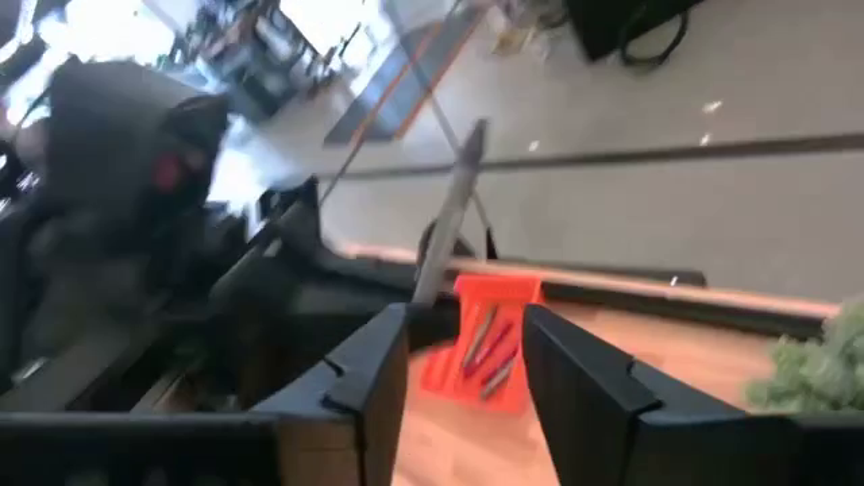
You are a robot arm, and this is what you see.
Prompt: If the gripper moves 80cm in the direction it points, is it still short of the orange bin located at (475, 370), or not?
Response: no

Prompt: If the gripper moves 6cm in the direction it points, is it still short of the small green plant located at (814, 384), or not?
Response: yes

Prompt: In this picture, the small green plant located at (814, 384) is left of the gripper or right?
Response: Should be right.

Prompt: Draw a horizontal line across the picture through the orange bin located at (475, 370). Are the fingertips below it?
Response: No.

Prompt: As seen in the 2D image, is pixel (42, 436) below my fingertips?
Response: Yes.

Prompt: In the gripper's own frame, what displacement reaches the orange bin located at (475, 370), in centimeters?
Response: Go 4.5cm to the right, 26.6cm down and 33.9cm forward.

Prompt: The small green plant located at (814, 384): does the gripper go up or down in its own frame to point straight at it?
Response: Move down.

